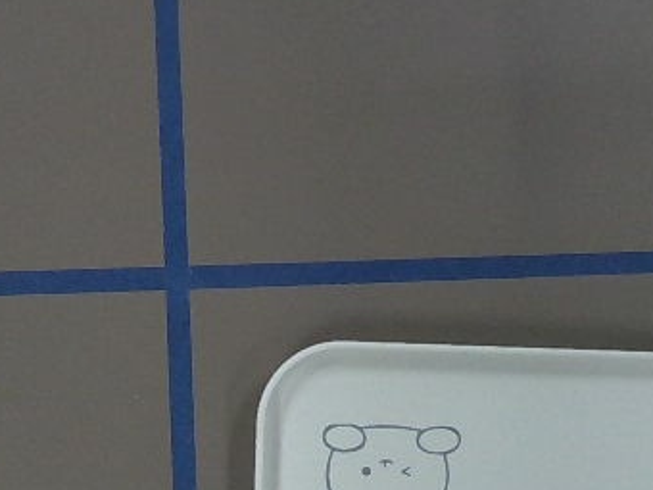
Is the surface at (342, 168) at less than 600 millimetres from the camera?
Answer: Yes.
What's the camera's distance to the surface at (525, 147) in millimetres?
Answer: 401 millimetres or so.
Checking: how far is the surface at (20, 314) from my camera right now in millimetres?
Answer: Close to 361 millimetres.
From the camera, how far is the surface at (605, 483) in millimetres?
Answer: Looks like 389 millimetres.
